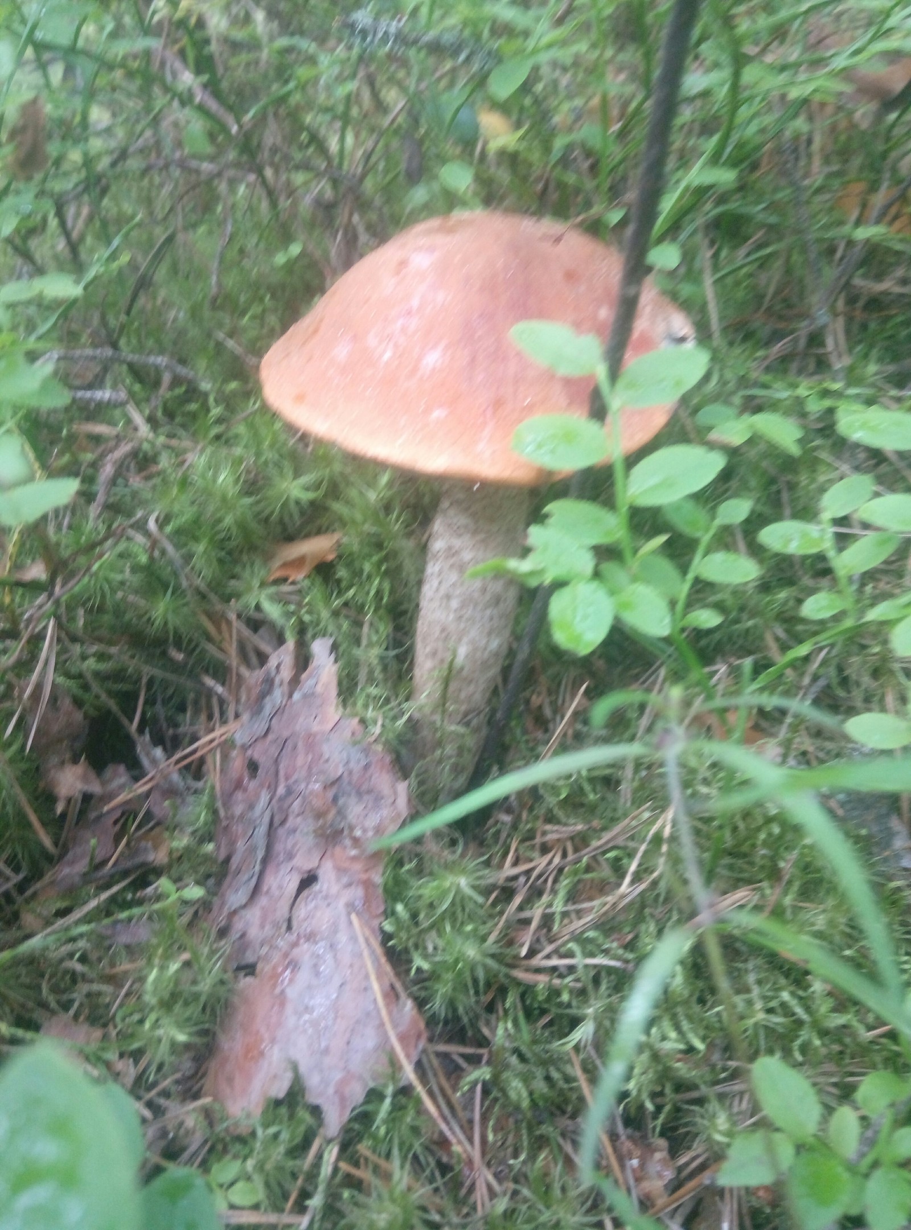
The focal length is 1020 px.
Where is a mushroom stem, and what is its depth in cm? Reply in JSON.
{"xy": [464, 609], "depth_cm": 33.6}
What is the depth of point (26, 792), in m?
0.332
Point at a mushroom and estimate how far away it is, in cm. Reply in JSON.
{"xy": [458, 409], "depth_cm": 26.7}
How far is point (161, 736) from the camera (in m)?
0.370
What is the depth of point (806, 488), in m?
0.359
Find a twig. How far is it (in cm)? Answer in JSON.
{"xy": [127, 359], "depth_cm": 36.3}
